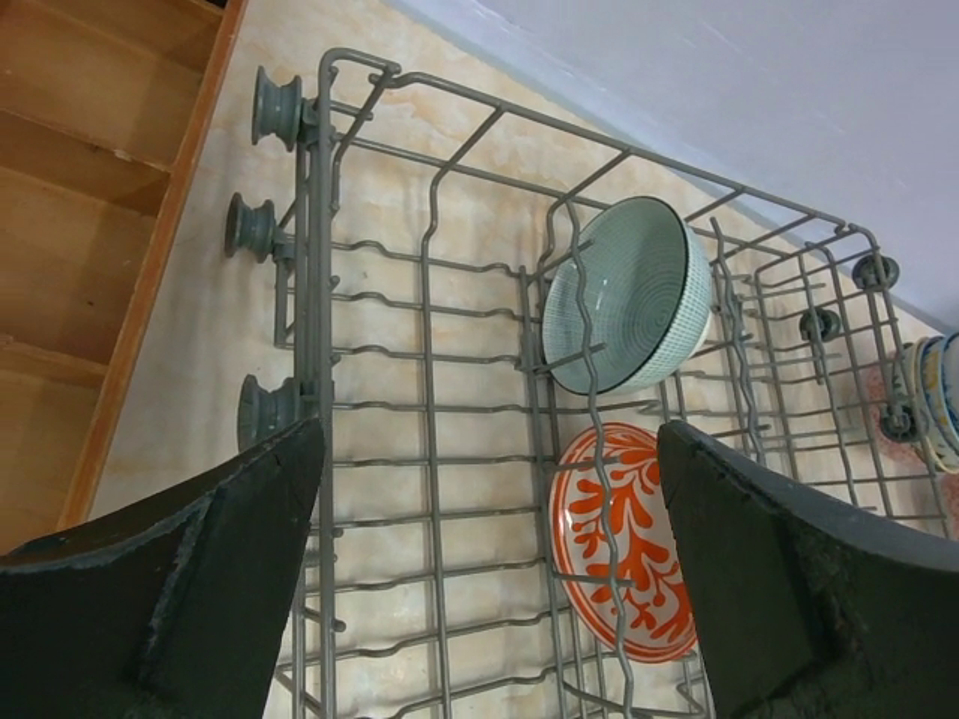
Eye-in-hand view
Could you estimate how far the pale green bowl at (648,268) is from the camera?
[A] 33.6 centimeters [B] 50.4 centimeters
[A]
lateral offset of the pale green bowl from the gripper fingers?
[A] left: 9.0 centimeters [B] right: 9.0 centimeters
[B]
